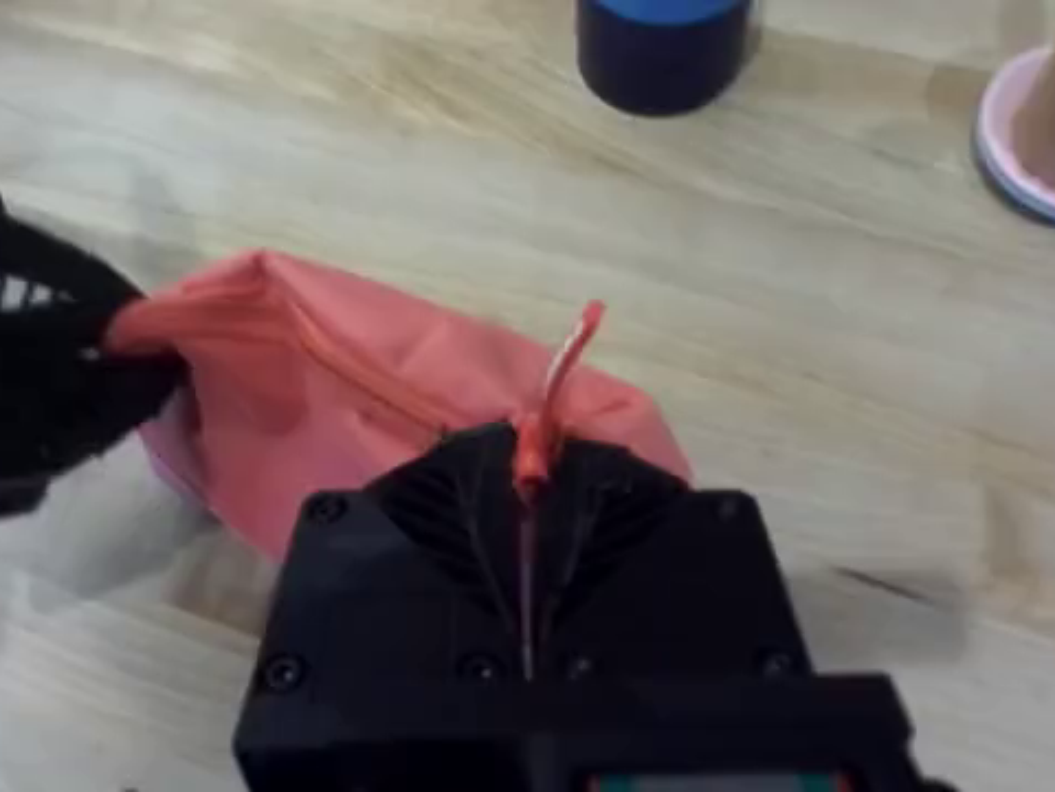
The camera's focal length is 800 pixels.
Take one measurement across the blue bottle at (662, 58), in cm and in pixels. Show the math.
Physical size: about 7.3 cm
Endpoints: (576, 58), (746, 58)
Size in the image = 746 - 576 = 170 px
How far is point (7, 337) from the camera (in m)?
0.22
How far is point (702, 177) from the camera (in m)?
0.35
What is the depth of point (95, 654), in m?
0.30
